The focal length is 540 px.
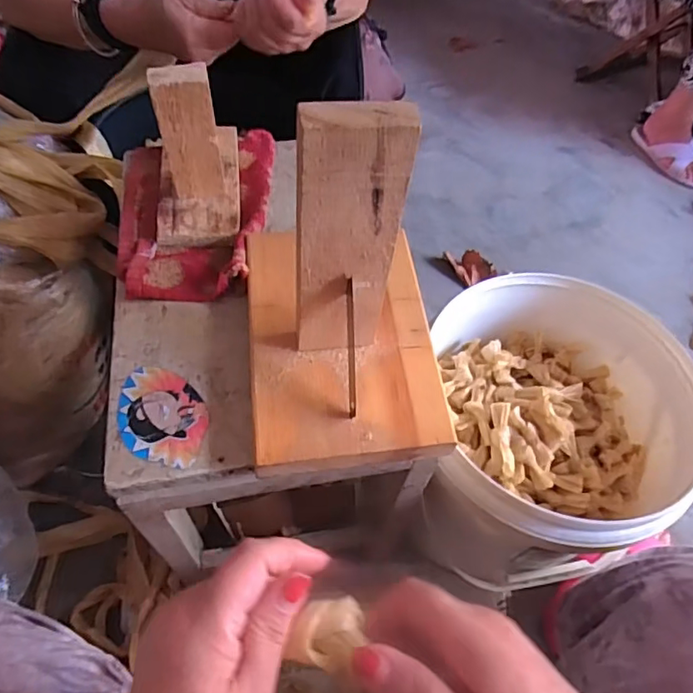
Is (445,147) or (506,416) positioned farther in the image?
(445,147)

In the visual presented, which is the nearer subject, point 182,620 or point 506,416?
point 182,620

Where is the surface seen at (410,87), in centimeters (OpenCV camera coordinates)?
(16.5, -67.3, 141.4)

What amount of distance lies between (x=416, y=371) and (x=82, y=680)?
0.302 metres

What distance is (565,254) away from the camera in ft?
3.666

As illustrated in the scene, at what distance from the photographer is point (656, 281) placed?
3.542 ft

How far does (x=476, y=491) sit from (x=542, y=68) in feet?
4.470

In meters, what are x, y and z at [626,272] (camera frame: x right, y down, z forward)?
(0.561, -0.147, 1.089)

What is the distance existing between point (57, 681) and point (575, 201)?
3.919ft

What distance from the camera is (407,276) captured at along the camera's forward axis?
450 millimetres

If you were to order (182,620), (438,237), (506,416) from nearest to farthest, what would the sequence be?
(182,620), (506,416), (438,237)

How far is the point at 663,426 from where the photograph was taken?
1.981 ft

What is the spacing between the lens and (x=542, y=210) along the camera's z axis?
1159 millimetres

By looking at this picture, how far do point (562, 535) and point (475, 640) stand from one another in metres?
0.266

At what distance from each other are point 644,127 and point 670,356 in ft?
3.171

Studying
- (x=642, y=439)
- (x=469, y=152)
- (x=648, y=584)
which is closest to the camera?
(x=648, y=584)

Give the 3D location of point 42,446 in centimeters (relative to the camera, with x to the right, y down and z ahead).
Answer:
(-41.1, 13.5, 73.7)

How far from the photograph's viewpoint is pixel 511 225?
1.161m

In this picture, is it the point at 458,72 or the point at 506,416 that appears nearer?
the point at 506,416

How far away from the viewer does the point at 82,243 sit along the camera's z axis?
62.7cm

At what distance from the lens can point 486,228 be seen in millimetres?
1161

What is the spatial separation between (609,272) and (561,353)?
510 millimetres

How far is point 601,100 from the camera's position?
4.560 ft
